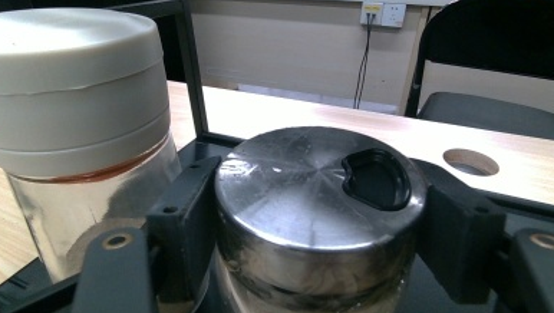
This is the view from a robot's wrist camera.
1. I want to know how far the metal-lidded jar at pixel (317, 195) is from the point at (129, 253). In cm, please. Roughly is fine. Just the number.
4
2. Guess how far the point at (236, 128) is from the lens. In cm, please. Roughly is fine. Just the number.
38
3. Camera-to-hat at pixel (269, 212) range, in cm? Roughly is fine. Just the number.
Can't see any hat.
